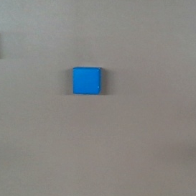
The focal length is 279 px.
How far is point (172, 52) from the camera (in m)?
0.559
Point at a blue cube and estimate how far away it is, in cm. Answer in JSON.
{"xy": [86, 80], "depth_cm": 53.4}
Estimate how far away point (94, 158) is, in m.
0.613
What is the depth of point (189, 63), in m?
0.564
